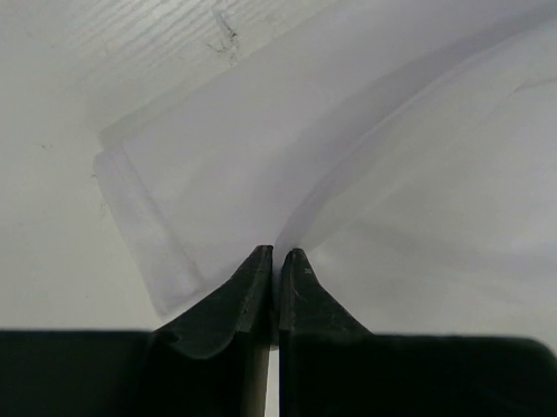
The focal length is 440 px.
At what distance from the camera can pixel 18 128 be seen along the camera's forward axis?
210 millimetres

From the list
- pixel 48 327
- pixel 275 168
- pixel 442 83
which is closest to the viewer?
pixel 442 83

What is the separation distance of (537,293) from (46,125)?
26.1 centimetres

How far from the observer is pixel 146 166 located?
0.698 ft

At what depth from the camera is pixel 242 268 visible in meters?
0.120

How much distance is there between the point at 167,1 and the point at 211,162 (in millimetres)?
71

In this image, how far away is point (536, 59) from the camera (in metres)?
0.179

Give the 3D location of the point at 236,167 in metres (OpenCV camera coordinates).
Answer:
(-0.020, -0.019, 0.209)

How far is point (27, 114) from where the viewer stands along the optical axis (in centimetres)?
20.7

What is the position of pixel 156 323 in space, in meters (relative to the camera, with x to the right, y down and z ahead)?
(-0.069, 0.066, 0.251)

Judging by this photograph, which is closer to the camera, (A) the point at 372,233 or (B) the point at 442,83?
(B) the point at 442,83

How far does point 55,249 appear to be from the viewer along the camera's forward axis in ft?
0.772

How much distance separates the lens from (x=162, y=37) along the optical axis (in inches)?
7.41

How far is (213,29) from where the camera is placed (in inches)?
7.29

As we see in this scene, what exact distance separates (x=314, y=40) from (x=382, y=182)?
0.072m

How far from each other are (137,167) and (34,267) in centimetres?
8.8

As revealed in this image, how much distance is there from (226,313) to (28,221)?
0.610 feet

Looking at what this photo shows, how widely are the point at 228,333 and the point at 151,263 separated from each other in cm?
16.8

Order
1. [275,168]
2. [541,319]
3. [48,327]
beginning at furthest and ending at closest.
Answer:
[48,327] > [541,319] > [275,168]

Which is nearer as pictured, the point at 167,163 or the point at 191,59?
the point at 191,59

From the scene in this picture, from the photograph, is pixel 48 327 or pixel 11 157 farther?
pixel 48 327

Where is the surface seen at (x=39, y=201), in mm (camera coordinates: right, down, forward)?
(-121, -4, 224)

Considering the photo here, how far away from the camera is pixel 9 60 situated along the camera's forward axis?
0.197 meters
